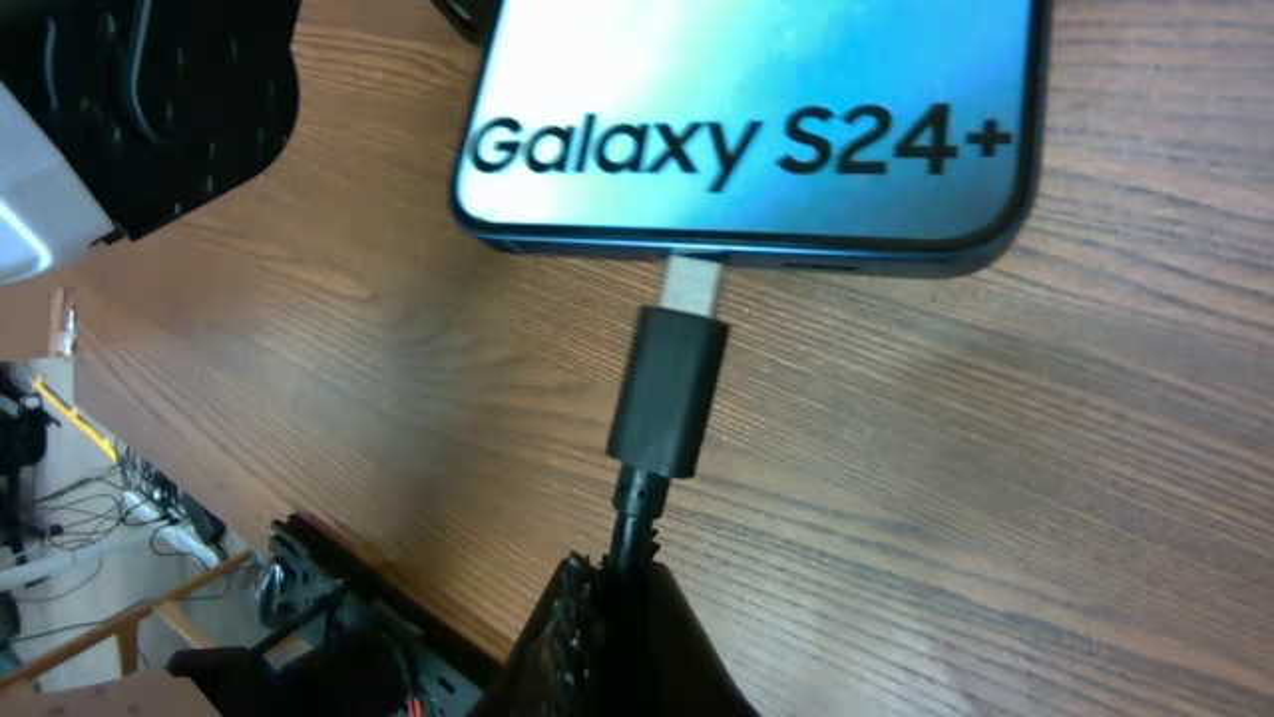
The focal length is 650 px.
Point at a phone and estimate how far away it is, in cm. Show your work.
Pixel: (753, 132)
Opposite edges: (464, 138), (1040, 138)
Apparent size = 1040 − 464 = 576 px
Physical size ≈ 7.5 cm
Distance = focal length × physical size ÷ apparent size = 650 × 7.5 ÷ 576 = 8.5 cm
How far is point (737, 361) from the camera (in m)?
0.32
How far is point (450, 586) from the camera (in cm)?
44.0
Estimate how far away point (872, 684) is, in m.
0.30
